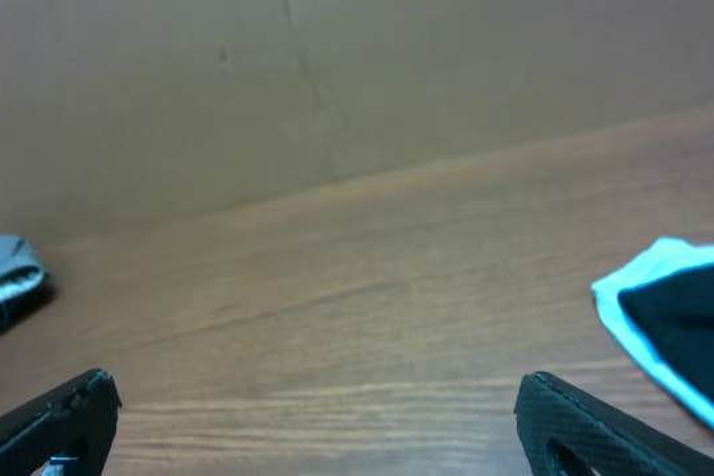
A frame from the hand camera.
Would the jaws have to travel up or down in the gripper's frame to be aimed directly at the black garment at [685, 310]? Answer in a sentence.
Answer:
In gripper coordinates, pointing straight at the black garment at [685, 310] requires the gripper to move down.
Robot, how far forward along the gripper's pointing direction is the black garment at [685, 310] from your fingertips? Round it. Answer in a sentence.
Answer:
Moving straight along its axis, the tool tip reaches the level of the black garment at [685, 310] after 0.16 meters.
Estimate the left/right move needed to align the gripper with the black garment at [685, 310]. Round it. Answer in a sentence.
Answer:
Compared with the fingertips, the black garment at [685, 310] sits off to the side by 0.23 meters right.
